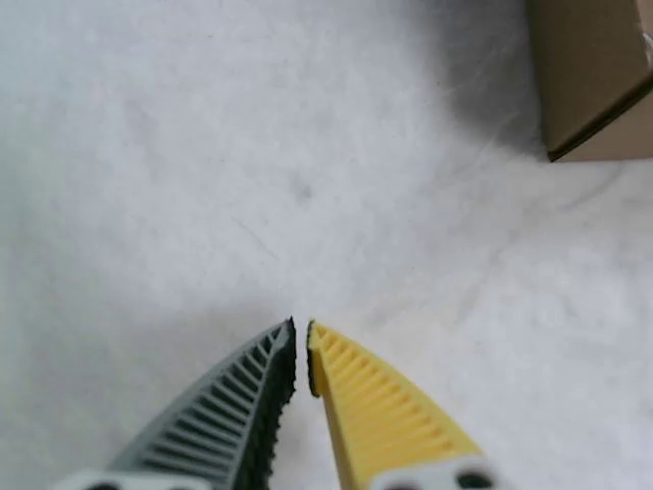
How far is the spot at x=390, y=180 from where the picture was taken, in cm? 15.7
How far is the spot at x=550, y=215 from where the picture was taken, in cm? 15.3
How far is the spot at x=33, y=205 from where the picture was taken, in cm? 16.0
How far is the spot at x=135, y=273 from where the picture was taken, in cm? 15.5
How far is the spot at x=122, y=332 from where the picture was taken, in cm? 15.2
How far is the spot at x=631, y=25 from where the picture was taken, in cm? 10.8
